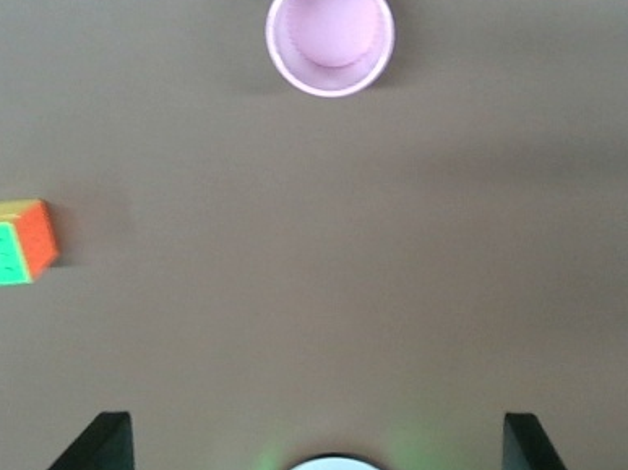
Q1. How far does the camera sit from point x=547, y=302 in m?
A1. The estimated depth of point x=547, y=302 from the camera is 0.630 m.

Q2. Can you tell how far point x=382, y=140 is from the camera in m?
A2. Along the camera's viewing axis, point x=382, y=140 is 0.570 m out.

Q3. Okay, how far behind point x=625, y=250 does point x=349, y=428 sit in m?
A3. Measured from the camera, point x=349, y=428 sits behind point x=625, y=250 by 0.106 m.

